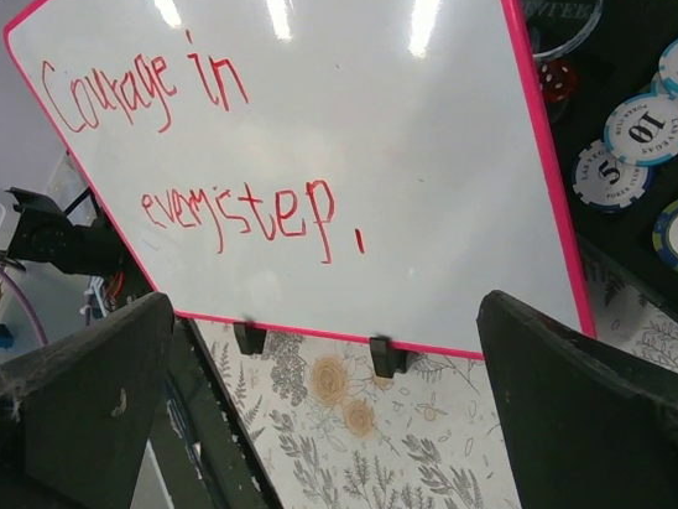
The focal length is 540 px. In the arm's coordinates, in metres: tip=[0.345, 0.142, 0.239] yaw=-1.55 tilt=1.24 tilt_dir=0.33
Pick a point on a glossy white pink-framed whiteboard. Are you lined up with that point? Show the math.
Glossy white pink-framed whiteboard: pixel (281, 77)
Going straight down, the gripper lands at: (584, 340)
Gap right in the picture ~ -0.094 m
Gap up in the picture ~ 0.139 m
Picture right, in the arm's axes = (cos(yaw), sin(yaw)) = (cos(-1.55), sin(-1.55)) = (0.021, -1.000)
Picture up, in the arm's axes = (-sin(yaw), cos(yaw)) = (1.000, 0.021)
Move = gap right * picture right + gap up * picture up = -0.094 * (0.021, -1.000) + 0.139 * (1.000, 0.021) = (0.137, 0.097) m
New position = tip + move = (0.345, 0.142) + (0.137, 0.097) = (0.482, 0.239) m
Length of the move = sqrt(0.137**2 + 0.097**2) = 0.168 m
Lined up (within 0.02 m)? 0.168 >= 0.02, so no
